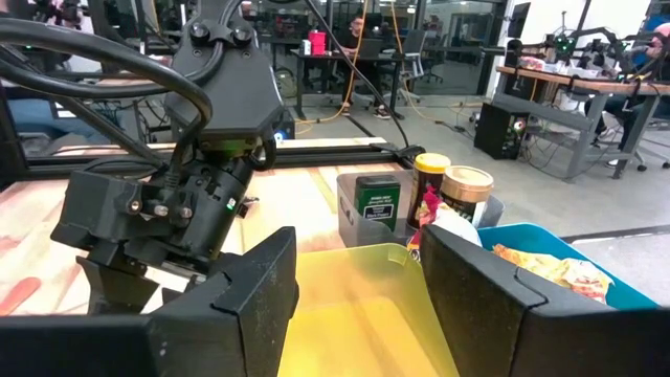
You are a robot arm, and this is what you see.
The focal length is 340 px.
Input: Range to the yellow bin at pixel 356,304?
(A) 37.4 centimetres (B) 64.3 centimetres
Output: (A)
Input: How far is the surface at 85,201 from where the picture was taken?
(A) 6.8 centimetres (B) 4.0 centimetres (C) 11.6 centimetres (D) 19.7 centimetres
Output: (D)
Input: How distant is the surface at 335,83 from the yellow bin at pixel 356,304?
(A) 1832.1 centimetres (B) 961.1 centimetres (C) 504.2 centimetres (D) 3492.6 centimetres
Output: (C)
Input: Which is more close to camera, the surface at 514,218 or the surface at 628,344?
(A) the surface at 514,218 (B) the surface at 628,344
Output: (B)
Input: Quick one: depth of the surface at 204,23?
(A) 11.1 centimetres (B) 21.0 centimetres (C) 40.0 centimetres
Output: (B)
Input: distance camera the surface at 335,83
(A) 512.5 centimetres (B) 303.9 centimetres (C) 180.1 centimetres
Output: (A)
Input: How far apart are the surface at 474,27 and the surface at 254,92 in real space, point to point?
(A) 574.0 centimetres (B) 273.3 centimetres
Output: (A)
Input: Given the surface at 254,92 and the surface at 474,27, return the one closer to the camera.
(A) the surface at 254,92 (B) the surface at 474,27
Output: (A)
